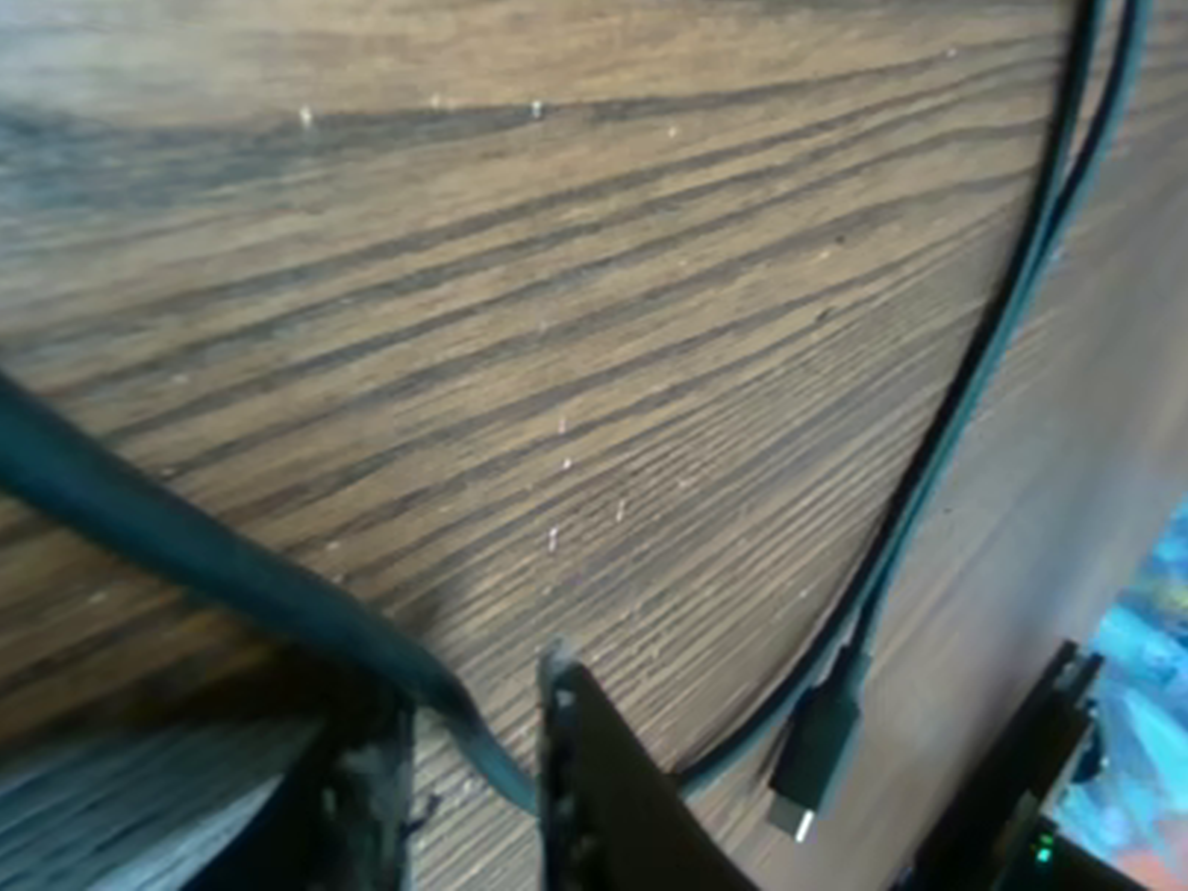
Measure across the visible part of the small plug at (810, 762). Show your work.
Real size ≈ 4.3 cm
Opposite edges: (787, 832), (848, 651)
Size in pixels = √((848 − 787)² + (832 − 651)²) = 191 px
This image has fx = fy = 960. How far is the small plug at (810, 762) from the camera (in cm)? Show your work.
Depth = focal length × real size ÷ size in pixels = 960 × 4.3 ÷ 191 = 21.6 cm
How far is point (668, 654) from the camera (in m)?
0.148
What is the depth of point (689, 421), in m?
0.125
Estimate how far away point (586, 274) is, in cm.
9.8
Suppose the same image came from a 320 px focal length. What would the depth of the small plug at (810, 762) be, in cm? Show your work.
Depth = focal length × real size ÷ size in pixels = 320 × 4.3 ÷ 191 = 7.2 cm
